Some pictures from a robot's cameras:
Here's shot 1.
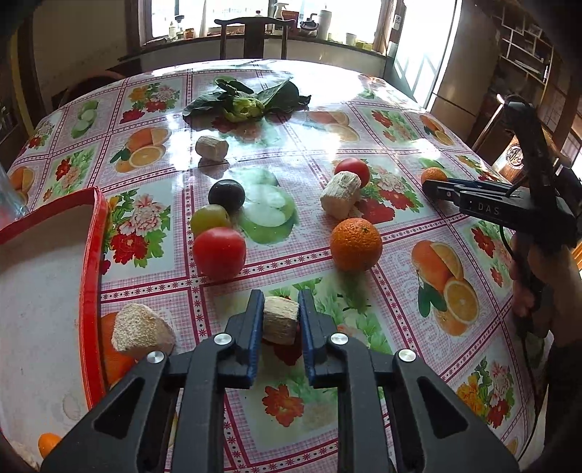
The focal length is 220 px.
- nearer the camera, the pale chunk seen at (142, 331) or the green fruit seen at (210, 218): the pale chunk
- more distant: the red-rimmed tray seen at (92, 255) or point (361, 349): the red-rimmed tray seen at (92, 255)
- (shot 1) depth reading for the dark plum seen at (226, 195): 158 mm
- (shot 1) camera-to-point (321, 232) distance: 168 mm
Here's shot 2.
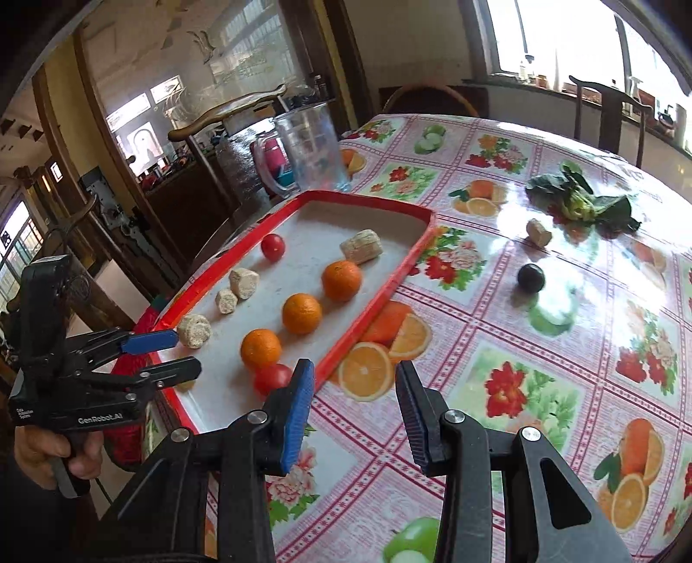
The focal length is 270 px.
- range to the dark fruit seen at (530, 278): 190 mm
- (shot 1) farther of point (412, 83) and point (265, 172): point (412, 83)
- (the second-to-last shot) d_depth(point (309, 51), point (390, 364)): 1022 mm
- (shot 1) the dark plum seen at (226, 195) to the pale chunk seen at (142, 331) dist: 108 mm
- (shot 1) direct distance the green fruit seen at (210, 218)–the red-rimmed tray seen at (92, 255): 88 mm
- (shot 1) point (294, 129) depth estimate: 257 mm
